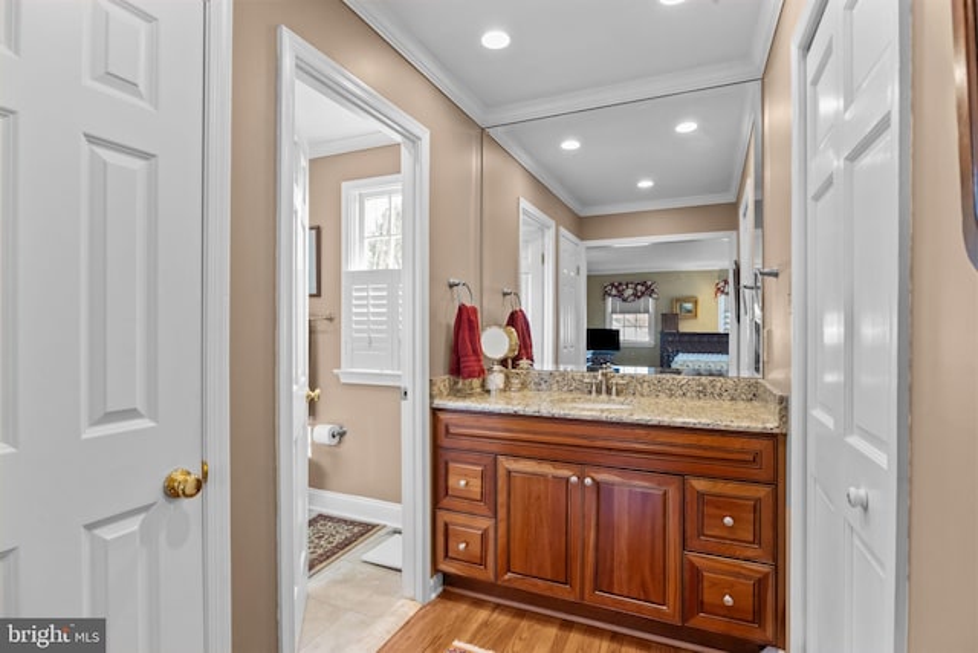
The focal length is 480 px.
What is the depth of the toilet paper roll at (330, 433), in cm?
326.2
